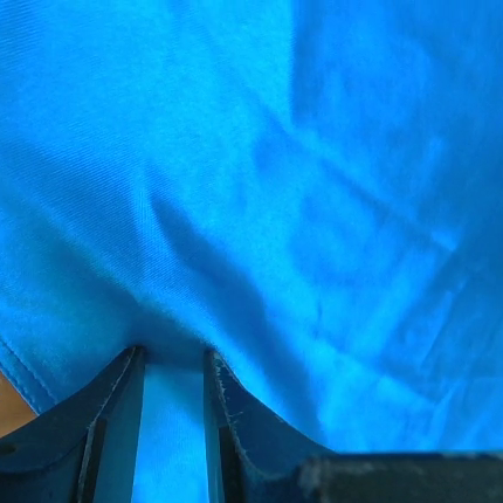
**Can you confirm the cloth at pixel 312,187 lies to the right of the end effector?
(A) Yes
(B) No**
A

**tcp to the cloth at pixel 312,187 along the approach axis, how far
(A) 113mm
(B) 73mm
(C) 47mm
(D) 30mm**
C

